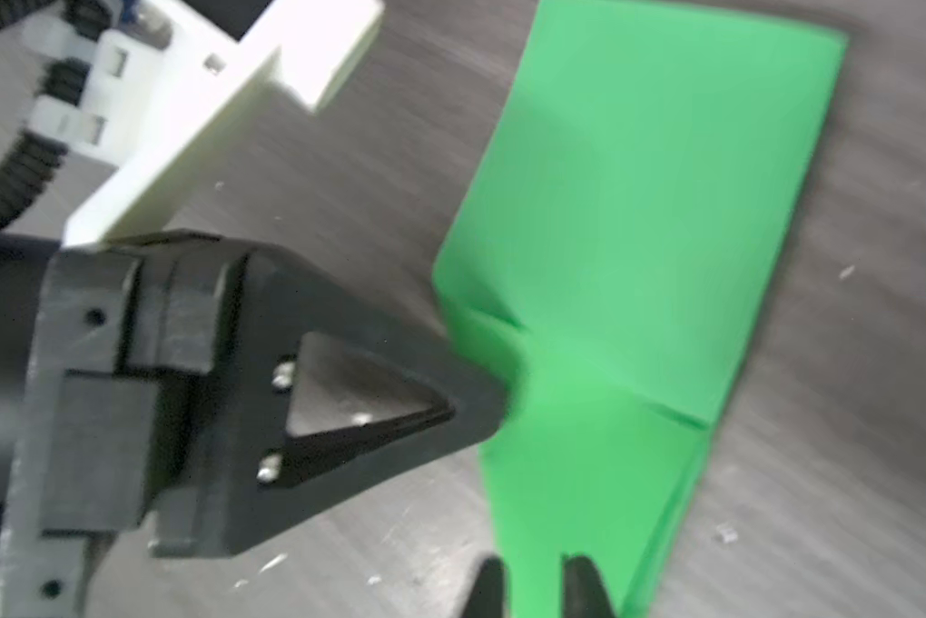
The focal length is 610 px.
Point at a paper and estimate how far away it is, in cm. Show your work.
Position in the image: (646, 196)
Opposite edges: (443, 310), (722, 413)
Span in the image = sqrt((722 - 443)^2 + (413 - 310)^2) = 297 px
Actual span ≈ 9.1 cm
Distance from the camera = focal length * actual span / span in the image = 610 * 9.1 / 297 = 18.7 cm
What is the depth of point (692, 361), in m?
0.168
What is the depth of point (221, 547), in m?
0.139
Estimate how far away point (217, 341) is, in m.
0.126
